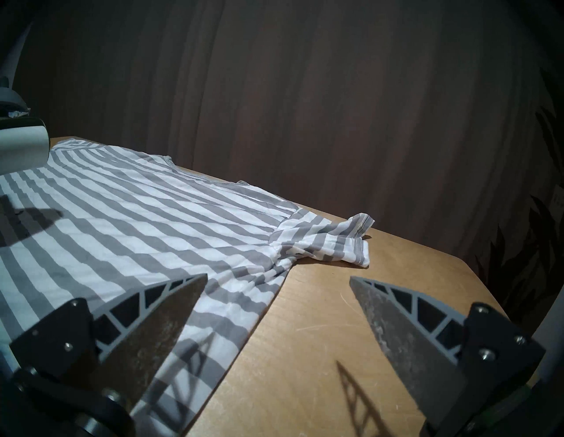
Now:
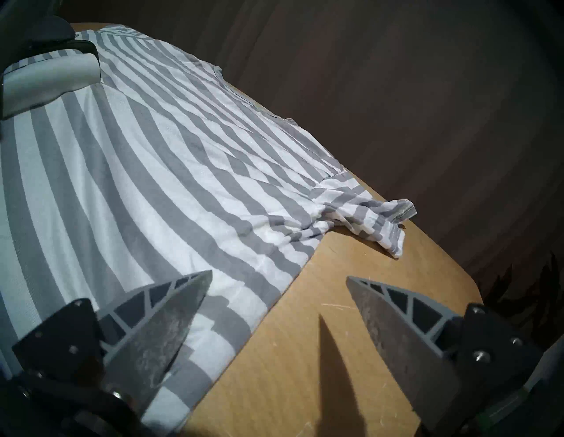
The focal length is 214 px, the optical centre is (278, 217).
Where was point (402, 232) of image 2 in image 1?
[365, 242]
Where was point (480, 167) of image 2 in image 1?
[429, 156]
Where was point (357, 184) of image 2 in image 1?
[314, 216]
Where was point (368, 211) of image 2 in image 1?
[327, 235]
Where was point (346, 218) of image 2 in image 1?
[304, 249]
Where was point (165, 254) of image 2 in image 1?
hidden
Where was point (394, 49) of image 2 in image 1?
[315, 88]
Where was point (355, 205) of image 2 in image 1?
[314, 235]
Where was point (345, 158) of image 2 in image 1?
[309, 195]
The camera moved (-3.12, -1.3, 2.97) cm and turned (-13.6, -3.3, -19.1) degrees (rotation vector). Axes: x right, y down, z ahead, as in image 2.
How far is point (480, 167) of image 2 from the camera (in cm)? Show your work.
In image 1: (429, 156)
Lens distortion: too large to triangulate
Depth ~ 71.2 cm
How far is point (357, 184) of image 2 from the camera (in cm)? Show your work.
In image 1: (314, 216)
Lens distortion: small
With the camera's turn undone = (314, 216) rotated by (13.6, 3.3, 19.1) degrees = (334, 179)
Disparity in x = 334 - 357 = -23 px
Pixels from centre = 334 - 278 = 56 px
Depth = (focal length * move right - pixels from centre * move ahead) / disparity = (214 * (-3.12) - 56 * 2.97) / (-23) = (-667.68 - 166.32) / (-23) = -834 / (-23) = 36.3 cm
